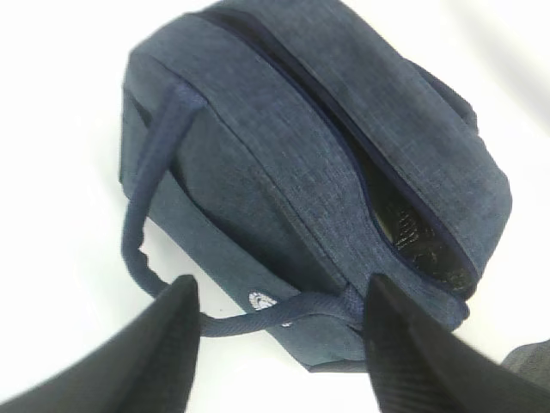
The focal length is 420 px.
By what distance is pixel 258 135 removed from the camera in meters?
0.176

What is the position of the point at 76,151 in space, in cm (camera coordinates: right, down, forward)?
(-16.6, -3.5, 35.5)

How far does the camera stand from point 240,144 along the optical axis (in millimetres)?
174

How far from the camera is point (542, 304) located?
41.4 centimetres

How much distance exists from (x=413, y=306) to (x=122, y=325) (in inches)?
11.00

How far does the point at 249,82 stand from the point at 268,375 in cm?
24.5

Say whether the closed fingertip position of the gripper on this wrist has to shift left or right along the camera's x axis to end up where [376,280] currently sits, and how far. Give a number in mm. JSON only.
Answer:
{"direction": "right", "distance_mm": 25}

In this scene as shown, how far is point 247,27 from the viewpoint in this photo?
0.690 ft

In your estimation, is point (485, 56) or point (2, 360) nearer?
point (2, 360)

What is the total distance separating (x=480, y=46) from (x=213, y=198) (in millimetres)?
429

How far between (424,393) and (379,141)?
0.149 m

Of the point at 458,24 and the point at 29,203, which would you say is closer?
the point at 29,203

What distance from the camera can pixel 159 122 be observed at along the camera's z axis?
19.7 cm

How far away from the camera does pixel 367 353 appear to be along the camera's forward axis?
4.61 inches

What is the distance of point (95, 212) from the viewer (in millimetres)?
344

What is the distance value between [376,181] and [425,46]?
332mm

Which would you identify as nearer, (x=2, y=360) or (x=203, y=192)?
(x=203, y=192)

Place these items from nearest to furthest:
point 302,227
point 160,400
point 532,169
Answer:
point 160,400 → point 302,227 → point 532,169

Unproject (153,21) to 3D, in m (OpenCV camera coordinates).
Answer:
(-0.117, -0.164, 0.409)

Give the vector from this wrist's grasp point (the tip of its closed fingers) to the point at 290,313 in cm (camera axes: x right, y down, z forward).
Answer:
(0.5, 2.6, 9.6)

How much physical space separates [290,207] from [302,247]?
2.2 cm

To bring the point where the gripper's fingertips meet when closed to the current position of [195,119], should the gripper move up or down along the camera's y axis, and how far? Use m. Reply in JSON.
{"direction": "up", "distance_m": 0.067}

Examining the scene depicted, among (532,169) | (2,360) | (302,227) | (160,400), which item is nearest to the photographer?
(160,400)

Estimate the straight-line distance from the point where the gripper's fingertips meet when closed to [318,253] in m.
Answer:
0.060

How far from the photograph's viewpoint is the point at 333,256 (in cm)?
17.5

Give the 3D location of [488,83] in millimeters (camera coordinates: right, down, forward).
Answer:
(242, -123, 484)

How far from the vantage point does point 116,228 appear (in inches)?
13.54
